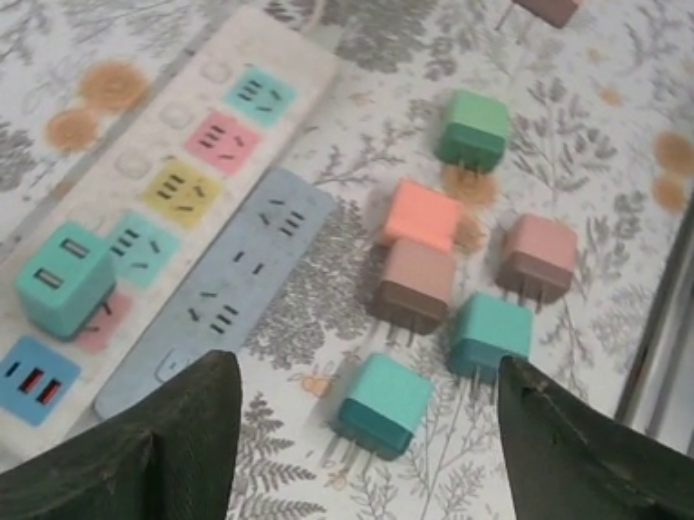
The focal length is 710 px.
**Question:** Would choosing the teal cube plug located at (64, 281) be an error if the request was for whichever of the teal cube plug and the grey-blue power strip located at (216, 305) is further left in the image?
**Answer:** No.

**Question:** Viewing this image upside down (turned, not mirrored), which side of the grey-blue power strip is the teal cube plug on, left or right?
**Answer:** Right.

